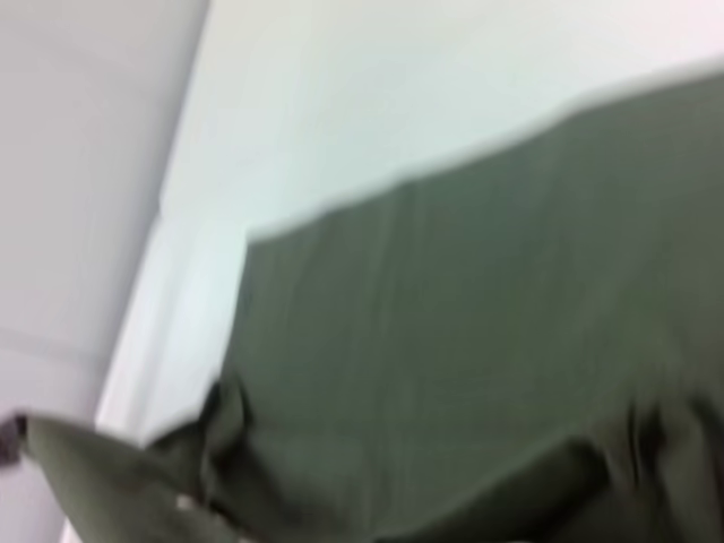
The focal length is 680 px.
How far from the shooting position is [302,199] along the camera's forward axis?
0.627 metres

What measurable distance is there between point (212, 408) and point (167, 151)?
57.5 centimetres

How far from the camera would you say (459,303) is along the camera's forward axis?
40.9cm

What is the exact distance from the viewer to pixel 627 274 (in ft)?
1.054

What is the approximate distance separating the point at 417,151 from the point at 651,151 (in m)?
0.196

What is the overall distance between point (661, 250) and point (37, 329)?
837 millimetres

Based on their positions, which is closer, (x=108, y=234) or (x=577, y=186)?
(x=577, y=186)

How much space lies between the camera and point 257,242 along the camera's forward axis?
0.674 meters

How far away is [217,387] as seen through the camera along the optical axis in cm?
61.8

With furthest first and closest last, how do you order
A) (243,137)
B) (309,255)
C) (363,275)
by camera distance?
(243,137) > (309,255) > (363,275)

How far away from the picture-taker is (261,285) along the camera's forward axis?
24.86 inches

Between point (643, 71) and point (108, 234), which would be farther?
point (108, 234)

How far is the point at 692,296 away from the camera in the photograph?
0.958 ft

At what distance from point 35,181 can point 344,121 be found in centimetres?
54.0

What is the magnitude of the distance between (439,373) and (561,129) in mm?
156

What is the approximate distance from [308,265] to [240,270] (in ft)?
0.443

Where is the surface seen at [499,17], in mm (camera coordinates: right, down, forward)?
(89, -175, 471)

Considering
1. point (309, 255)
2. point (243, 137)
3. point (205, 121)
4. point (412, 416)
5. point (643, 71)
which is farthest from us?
point (205, 121)

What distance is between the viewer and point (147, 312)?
2.866ft

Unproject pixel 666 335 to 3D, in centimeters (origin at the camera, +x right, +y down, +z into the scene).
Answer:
(12.7, 2.7, 29.5)

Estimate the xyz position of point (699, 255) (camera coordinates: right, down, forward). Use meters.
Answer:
(0.142, -0.008, 0.296)

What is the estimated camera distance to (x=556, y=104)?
0.398 metres
